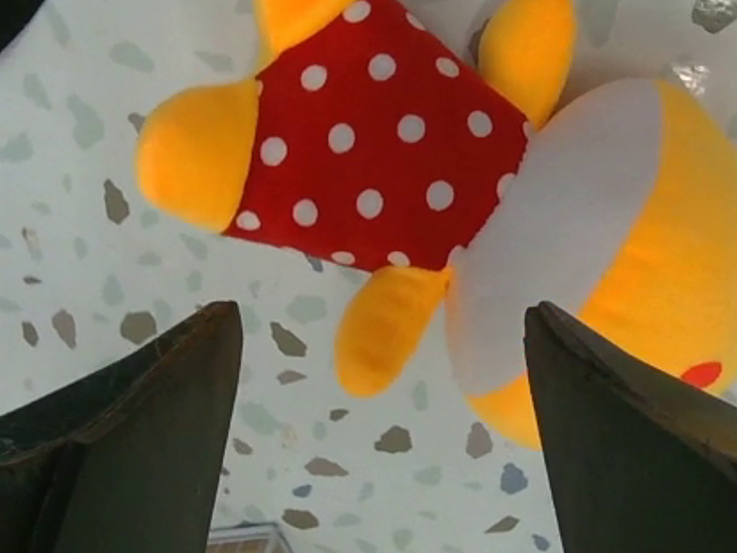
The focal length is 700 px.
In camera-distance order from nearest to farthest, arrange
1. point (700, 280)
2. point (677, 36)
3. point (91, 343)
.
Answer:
point (700, 280)
point (677, 36)
point (91, 343)

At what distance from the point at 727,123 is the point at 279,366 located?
20.5 centimetres

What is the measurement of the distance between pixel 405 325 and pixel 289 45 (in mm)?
89

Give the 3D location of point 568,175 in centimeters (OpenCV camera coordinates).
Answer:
(5.4, -2.7, 18.5)

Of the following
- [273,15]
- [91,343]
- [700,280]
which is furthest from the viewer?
[91,343]

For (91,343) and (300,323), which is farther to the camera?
(91,343)

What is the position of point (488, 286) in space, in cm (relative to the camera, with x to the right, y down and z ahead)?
(3.3, 0.3, 19.4)

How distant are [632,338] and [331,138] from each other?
0.316 feet

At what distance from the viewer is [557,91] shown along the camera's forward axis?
0.21 meters

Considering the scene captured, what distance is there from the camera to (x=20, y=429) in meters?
0.08

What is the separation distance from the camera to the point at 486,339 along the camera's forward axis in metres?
0.20

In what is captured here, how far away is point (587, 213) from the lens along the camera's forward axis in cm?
17.9

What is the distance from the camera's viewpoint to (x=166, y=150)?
186 mm

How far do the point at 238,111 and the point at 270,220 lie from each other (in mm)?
32

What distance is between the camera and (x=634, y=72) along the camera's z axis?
225 millimetres

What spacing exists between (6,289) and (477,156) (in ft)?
0.79

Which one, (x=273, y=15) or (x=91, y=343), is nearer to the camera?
(x=273, y=15)

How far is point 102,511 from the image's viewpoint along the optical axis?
0.271 feet

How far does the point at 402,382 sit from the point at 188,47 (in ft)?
0.53

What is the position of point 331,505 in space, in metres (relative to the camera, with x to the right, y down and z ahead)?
(-0.018, 0.114, 0.356)

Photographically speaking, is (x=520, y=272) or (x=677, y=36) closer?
(x=520, y=272)

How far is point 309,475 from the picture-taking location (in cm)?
34.9

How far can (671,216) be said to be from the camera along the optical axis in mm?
173
